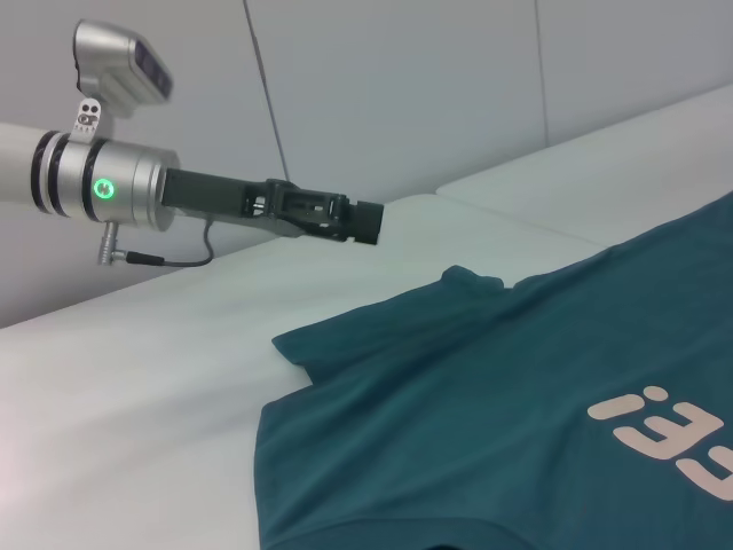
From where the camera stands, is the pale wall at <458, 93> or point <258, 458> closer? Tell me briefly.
Point <258, 458> is closer.
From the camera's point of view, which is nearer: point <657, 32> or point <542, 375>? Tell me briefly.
I'd say point <542, 375>.
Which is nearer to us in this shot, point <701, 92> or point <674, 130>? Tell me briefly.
It looks like point <674, 130> is nearer.
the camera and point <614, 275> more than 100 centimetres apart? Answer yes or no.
no
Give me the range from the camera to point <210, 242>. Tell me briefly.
Depth: 87.1 centimetres.
